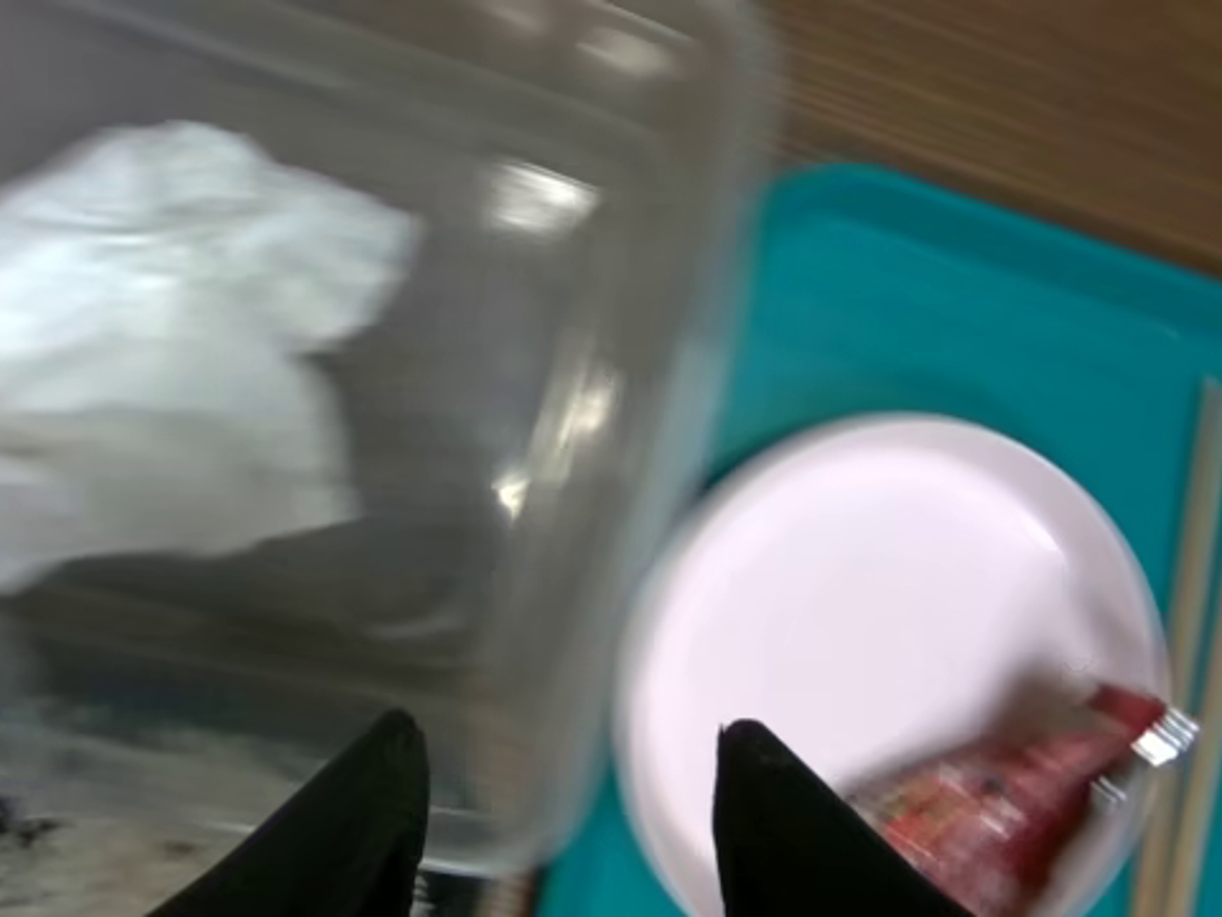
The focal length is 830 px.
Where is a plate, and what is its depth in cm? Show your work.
Location: (897, 576)
Edge pixels: (616, 744), (1102, 508)
Size in the image = √((1102 − 616)² + (744 − 508)²) = 540 px
True size ≈ 17.7 cm
Distance = focal length × true size ÷ size in the image = 830 × 17.7 ÷ 540 = 27.2 cm
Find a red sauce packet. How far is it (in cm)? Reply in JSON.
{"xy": [976, 813], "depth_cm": 27.0}
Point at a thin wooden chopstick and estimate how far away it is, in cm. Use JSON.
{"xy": [1210, 459], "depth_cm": 30.7}
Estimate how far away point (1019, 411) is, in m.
0.29
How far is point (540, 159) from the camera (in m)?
0.26
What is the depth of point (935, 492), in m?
0.28
